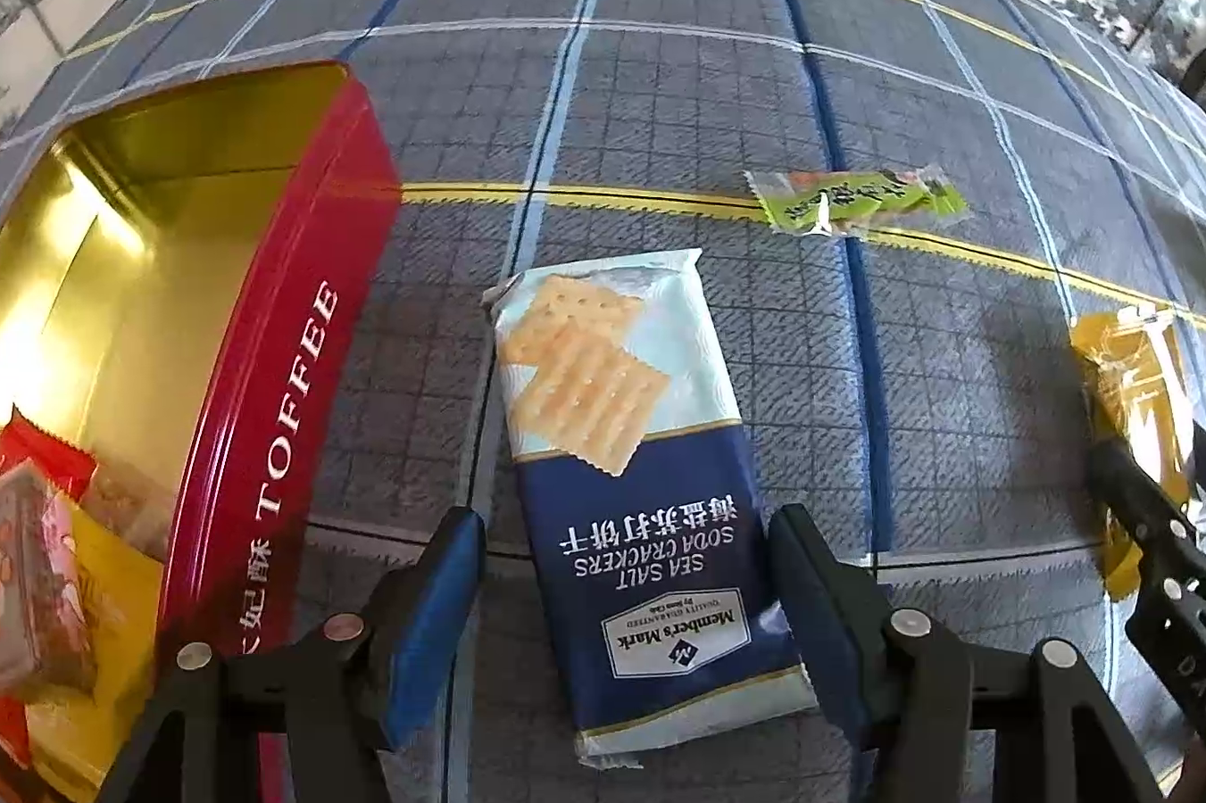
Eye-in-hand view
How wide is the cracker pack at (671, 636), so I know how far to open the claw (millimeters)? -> 50 millimeters
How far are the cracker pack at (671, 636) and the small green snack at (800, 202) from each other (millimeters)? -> 128 millimeters
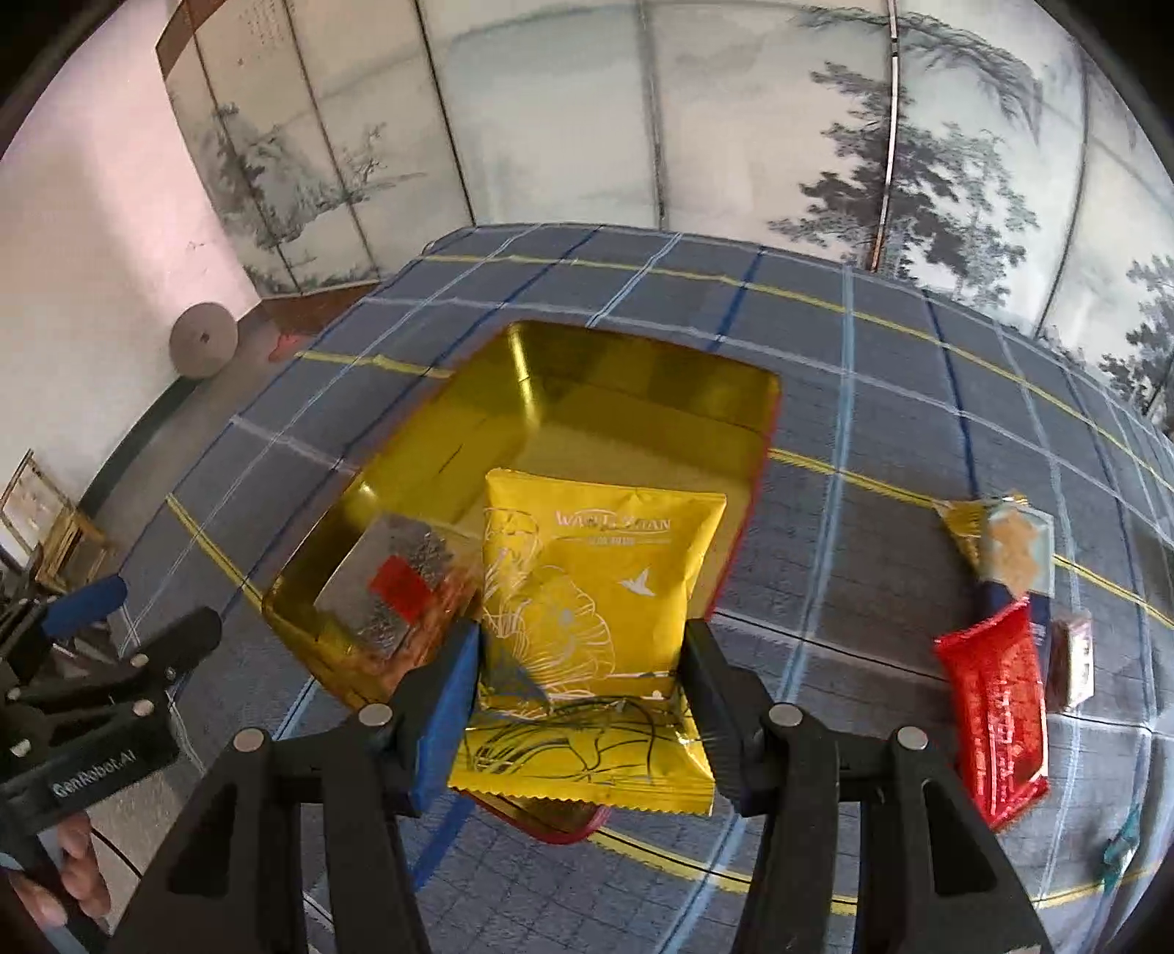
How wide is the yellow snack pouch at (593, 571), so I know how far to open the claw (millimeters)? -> 52 millimeters
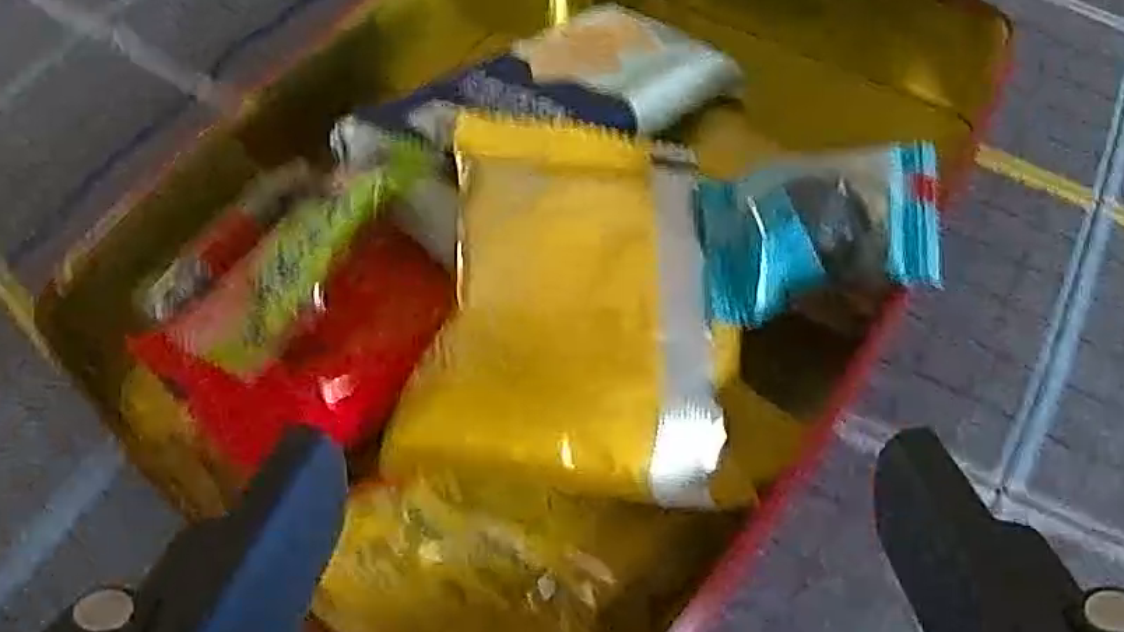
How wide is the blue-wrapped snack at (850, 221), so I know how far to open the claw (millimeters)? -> 29 millimeters
